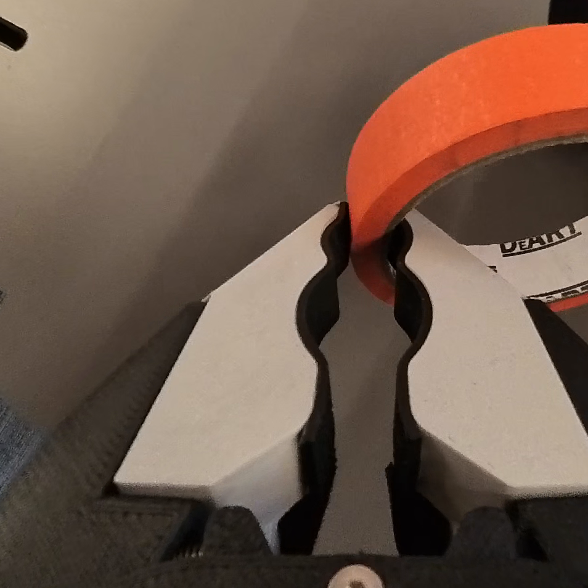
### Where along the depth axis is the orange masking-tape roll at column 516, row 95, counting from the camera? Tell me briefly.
87 mm.

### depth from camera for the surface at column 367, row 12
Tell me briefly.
It's 271 mm away.

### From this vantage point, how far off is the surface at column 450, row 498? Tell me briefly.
Somewhere near 70 mm.

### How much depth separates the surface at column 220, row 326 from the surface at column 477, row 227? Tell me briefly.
It's 138 mm farther away.

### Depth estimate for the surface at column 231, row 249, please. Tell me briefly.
Its depth is about 286 mm.

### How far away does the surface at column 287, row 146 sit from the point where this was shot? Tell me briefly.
About 280 mm.

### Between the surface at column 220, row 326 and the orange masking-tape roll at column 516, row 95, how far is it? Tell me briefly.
I'd say 71 mm.

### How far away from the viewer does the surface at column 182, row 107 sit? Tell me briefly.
Roughly 312 mm.

